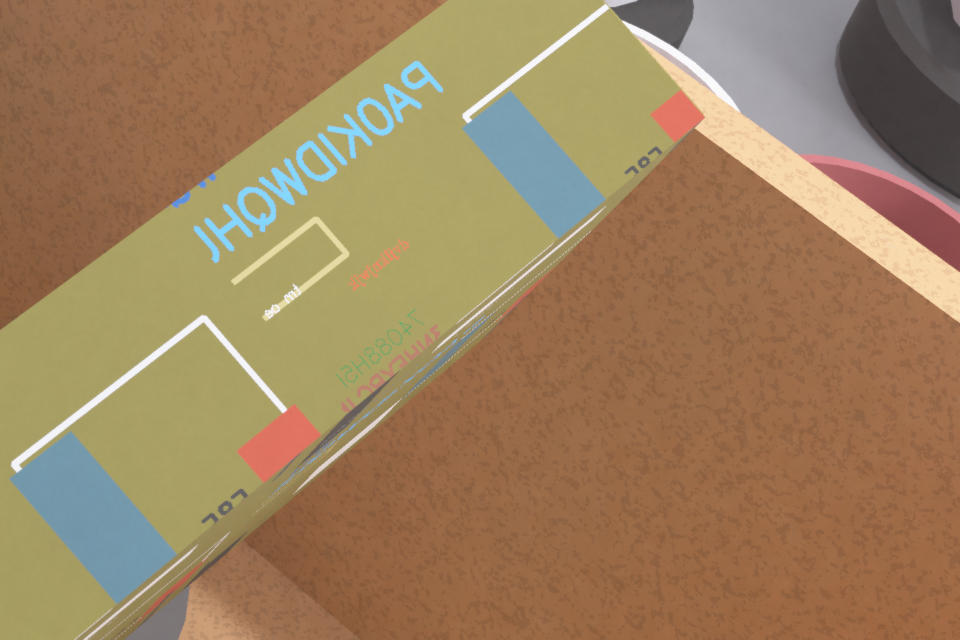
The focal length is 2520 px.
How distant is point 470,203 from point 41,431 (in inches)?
2.72

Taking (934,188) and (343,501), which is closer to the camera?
(343,501)

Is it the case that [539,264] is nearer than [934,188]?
Yes

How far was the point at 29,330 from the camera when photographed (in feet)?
1.05

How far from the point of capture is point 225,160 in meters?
0.53

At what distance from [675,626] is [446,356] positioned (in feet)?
0.43

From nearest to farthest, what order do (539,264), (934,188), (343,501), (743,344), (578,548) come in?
(539,264), (743,344), (578,548), (343,501), (934,188)

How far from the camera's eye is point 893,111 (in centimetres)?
78.4

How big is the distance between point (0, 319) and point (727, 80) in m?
0.28

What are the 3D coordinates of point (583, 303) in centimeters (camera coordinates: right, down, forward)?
(2.0, -0.3, 49.1)

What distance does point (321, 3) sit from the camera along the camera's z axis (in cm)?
50.0

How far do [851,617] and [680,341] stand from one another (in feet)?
0.20

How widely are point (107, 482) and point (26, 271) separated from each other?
0.28 m

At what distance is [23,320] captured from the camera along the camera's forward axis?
319 mm

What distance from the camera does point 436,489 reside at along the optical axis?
536 mm

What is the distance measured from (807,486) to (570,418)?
0.176 ft

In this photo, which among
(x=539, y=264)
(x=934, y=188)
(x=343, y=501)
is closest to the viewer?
(x=539, y=264)

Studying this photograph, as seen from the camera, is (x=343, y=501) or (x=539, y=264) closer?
(x=539, y=264)

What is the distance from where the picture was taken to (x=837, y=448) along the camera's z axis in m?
0.47

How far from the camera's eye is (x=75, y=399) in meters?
0.32

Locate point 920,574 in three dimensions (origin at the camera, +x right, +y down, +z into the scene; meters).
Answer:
(0.082, 0.048, 0.470)

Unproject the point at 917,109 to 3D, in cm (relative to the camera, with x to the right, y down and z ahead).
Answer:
(13.5, -6.5, 77.6)

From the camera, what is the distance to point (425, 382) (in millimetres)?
425
